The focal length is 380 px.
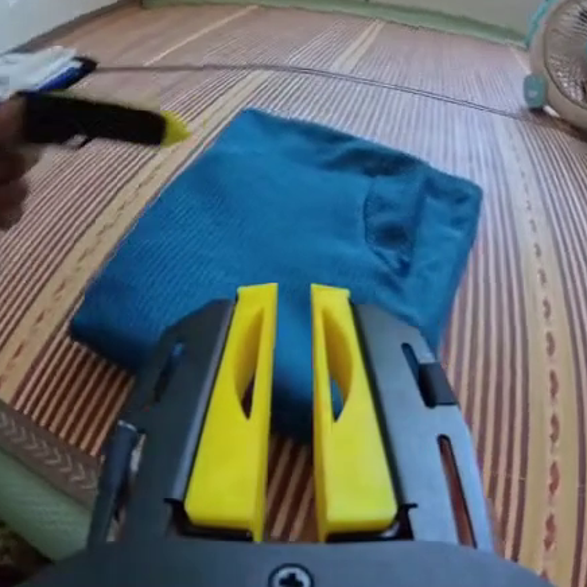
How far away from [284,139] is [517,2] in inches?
63.85

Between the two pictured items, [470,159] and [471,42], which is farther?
[471,42]

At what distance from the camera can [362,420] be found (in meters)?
0.08

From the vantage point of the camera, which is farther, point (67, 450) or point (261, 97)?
point (261, 97)

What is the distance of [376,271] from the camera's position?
0.30 m

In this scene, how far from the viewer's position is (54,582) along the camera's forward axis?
4.0 centimetres

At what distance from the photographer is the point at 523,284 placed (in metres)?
0.34

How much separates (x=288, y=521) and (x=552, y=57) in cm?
89.0

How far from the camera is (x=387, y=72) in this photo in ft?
2.32

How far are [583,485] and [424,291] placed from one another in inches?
8.12

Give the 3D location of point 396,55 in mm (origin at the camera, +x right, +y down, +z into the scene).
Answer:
(255, -584, 803)

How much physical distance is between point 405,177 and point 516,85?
66.0cm

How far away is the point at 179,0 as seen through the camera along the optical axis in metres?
1.31

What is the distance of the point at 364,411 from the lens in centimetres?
7.9

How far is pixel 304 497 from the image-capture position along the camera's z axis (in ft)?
0.76

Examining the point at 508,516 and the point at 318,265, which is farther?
the point at 318,265

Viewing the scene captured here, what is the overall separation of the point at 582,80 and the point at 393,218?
0.62 m

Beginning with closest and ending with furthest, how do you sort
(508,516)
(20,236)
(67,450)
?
(508,516) < (67,450) < (20,236)

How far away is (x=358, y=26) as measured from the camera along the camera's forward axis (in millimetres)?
1008

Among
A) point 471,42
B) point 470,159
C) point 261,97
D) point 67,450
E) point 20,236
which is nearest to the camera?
point 67,450

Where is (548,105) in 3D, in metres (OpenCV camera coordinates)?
(0.539, -0.394, 0.631)

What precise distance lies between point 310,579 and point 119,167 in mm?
520

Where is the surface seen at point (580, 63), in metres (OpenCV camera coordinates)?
(0.567, -0.450, 0.530)
